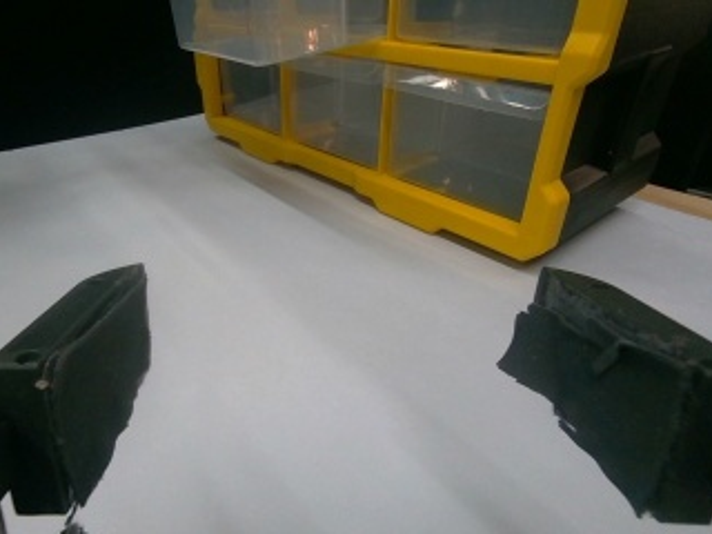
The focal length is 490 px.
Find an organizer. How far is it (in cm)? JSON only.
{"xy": [477, 116], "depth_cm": 29.3}
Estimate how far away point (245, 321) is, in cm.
26.6
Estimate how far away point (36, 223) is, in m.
0.386
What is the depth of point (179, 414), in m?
0.212
